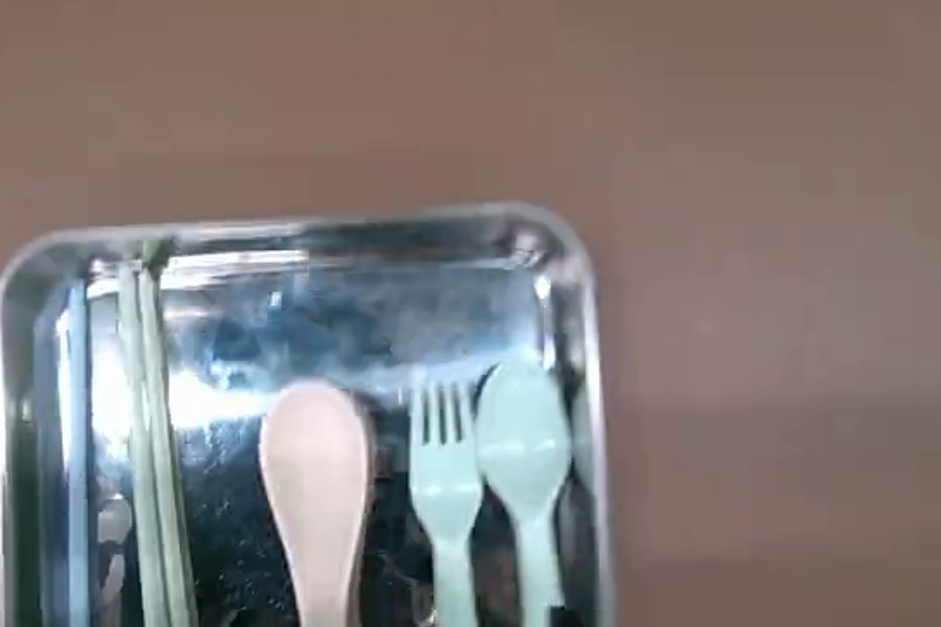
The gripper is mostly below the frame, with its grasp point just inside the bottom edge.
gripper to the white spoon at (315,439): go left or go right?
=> left
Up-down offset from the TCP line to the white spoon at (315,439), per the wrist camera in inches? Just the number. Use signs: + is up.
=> 1
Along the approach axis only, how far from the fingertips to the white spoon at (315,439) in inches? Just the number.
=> 3
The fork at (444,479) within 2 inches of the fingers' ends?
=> nope
